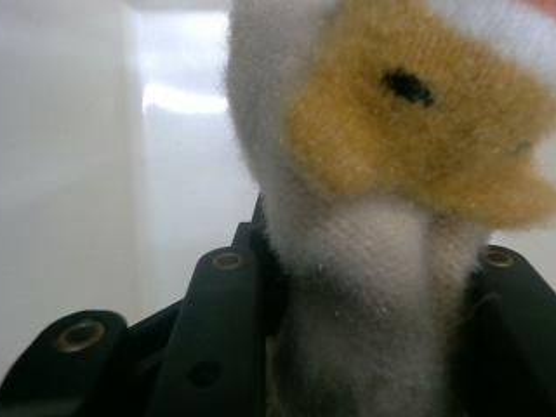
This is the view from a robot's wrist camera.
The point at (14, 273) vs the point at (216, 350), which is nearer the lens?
The point at (216, 350)
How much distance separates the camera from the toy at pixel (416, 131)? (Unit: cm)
5.7 centimetres
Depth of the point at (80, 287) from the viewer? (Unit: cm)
18.3 centimetres
